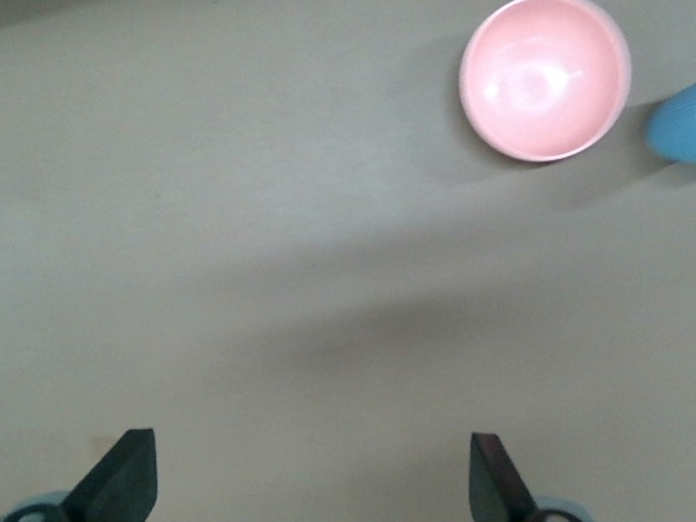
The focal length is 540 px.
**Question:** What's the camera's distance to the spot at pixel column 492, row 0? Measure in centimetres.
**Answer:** ~47.9 centimetres.

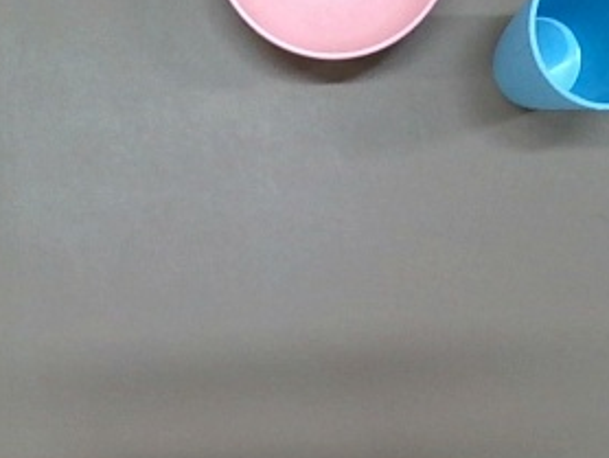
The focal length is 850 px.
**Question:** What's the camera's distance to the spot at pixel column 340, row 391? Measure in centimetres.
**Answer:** ~54.3 centimetres.

